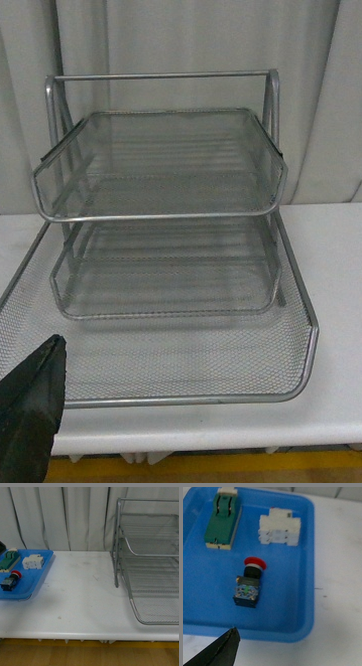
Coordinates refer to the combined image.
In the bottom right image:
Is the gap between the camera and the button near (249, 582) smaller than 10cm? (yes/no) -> No.
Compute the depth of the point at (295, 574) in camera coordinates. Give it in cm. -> 35.7cm.
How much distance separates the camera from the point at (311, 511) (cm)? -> 41.3cm.
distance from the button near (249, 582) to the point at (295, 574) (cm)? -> 9.2cm.
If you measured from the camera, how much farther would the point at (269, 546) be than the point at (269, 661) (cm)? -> 11.9cm.
